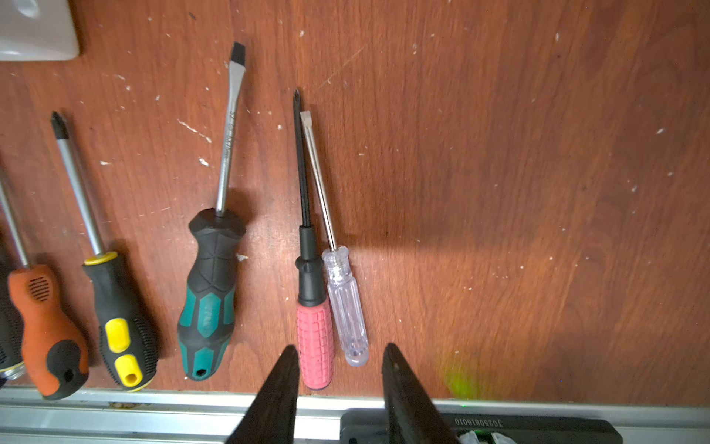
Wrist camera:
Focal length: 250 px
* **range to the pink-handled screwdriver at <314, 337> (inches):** 6
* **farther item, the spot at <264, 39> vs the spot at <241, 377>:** spot at <241, 377>
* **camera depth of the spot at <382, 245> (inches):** 6
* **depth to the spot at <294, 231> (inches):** 6
